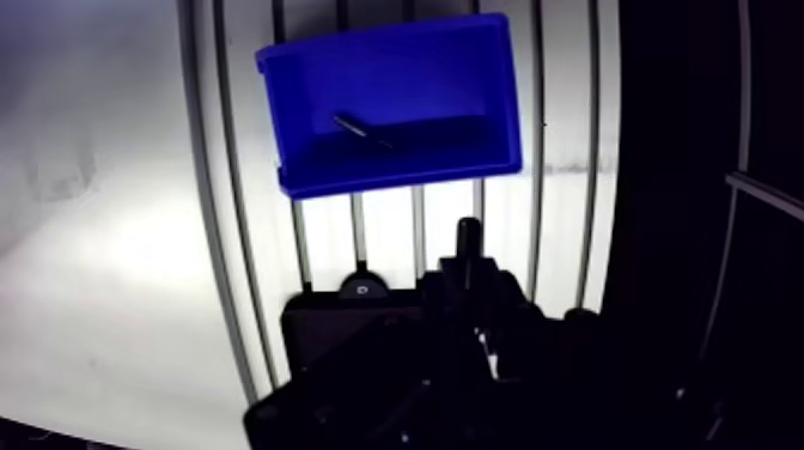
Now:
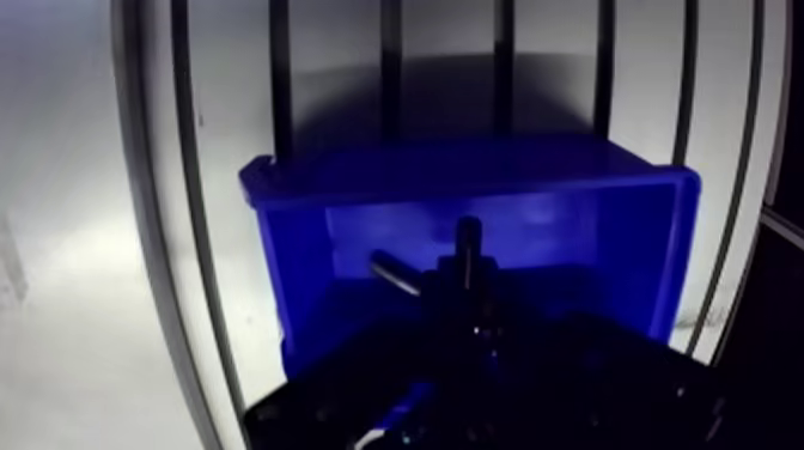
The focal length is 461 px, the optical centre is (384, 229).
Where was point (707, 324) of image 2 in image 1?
[600, 171]
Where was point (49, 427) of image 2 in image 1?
[89, 311]
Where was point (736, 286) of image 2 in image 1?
[617, 138]
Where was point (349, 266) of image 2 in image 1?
[323, 125]
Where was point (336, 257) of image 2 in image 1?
[314, 117]
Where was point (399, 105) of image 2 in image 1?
[348, 21]
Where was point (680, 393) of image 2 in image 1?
on the gripper
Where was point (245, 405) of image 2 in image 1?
[252, 249]
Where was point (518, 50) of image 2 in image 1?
out of view
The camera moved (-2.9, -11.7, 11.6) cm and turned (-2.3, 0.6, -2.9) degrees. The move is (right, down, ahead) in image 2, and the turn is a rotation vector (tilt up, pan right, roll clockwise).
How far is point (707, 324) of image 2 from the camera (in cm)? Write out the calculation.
In image 1: (600, 171)
Lens distortion: too large to triangulate
Estimated depth: about 24.2 cm
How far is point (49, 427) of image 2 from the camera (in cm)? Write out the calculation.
In image 1: (89, 311)
Lens distortion: too large to triangulate
Estimated depth: about 29.2 cm
